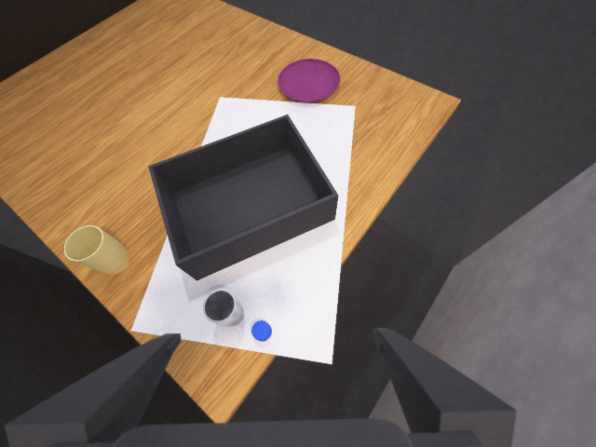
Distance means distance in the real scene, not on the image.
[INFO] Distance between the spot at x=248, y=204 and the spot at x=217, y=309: 8.2in
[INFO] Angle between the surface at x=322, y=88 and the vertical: 90 degrees
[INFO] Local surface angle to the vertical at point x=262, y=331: 90 degrees
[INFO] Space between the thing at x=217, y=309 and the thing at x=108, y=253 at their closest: 7.6in
